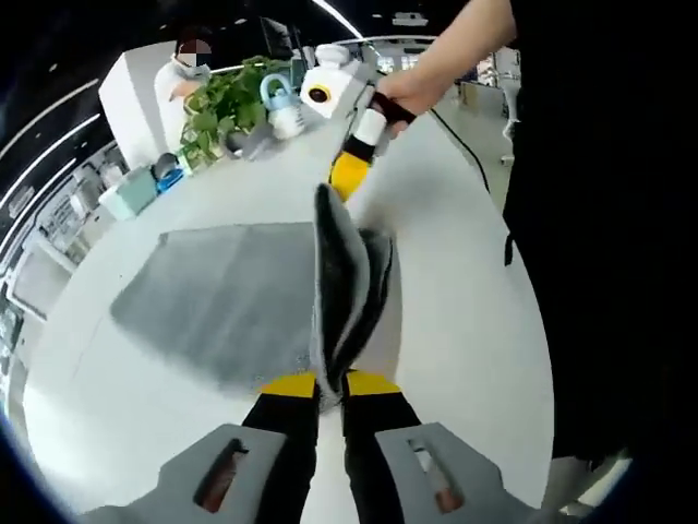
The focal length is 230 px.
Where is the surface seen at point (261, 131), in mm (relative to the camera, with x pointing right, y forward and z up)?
(-191, 473, 326)

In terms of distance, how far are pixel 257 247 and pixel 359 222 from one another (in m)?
0.112

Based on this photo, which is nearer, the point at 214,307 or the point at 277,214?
the point at 214,307

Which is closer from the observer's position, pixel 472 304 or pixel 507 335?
pixel 507 335

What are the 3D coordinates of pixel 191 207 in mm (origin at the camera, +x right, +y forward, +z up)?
(-302, 391, 117)

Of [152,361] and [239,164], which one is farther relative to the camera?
[239,164]

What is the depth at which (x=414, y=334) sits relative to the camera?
15.3cm

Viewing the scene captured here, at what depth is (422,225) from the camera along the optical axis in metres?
0.230

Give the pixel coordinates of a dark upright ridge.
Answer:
(347, 285)

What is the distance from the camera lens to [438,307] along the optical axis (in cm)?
16.3

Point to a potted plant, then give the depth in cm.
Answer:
(224, 104), 45.4 cm

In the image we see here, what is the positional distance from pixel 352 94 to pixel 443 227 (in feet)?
0.558

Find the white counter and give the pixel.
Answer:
(458, 285)

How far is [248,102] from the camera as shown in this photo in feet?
1.535

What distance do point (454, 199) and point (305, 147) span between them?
37.0cm

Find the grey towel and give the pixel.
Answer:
(235, 295)

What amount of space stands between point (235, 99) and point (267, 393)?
67.2 centimetres

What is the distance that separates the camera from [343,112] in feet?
0.736

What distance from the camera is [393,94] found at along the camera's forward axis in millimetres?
182

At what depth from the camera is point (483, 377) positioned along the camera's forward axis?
0.119m

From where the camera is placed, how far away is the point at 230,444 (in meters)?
0.043
